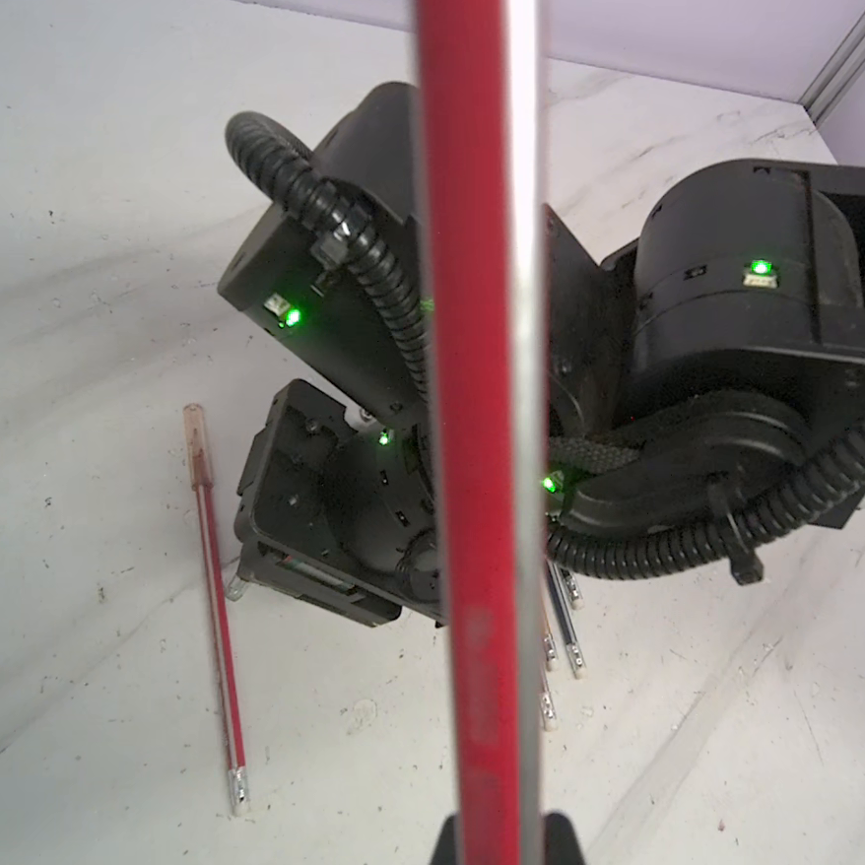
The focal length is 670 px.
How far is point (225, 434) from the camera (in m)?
0.37
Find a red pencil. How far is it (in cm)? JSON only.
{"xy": [190, 414], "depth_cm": 37.0}
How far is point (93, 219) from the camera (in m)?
0.40
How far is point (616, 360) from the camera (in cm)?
19.0
